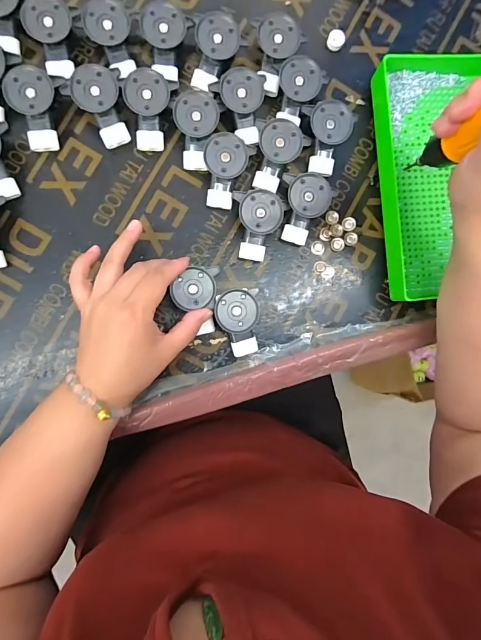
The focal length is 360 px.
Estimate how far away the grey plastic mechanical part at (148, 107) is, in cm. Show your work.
Edges: (145, 67), (145, 152)
Physical size ≈ 8.3 cm
Size in pixels = 152 - 67 = 85 px
Distance = focal length * physical size / size in pixels = 360 * 8.3 / 85 = 35.2 cm
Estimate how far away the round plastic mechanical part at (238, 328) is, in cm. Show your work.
Edges: (237, 289), (237, 358)
Physical size ≈ 6.9 cm
Size in pixels = 358 - 289 = 69 px
Distance = focal length * physical size / size in pixels = 360 * 6.9 / 69 = 36.0 cm
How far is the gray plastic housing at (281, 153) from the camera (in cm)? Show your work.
Edges: (295, 124), (251, 186)
Physical size ≈ 7.7 cm
Size in pixels = sqrt((295 - 251)^2 + (186 - 124)^2) = 76 px
Distance = focal length * physical size / size in pixels = 360 * 7.7 / 76 = 36.5 cm
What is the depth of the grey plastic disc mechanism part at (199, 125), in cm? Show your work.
Edges: (197, 89), (192, 171)
Physical size ≈ 8.2 cm
Size in pixels = sqrt((197 - 192)^2 + (171 - 89)^2) = 82 px
Distance = focal length * physical size / size in pixels = 360 * 8.2 / 82 = 36.0 cm
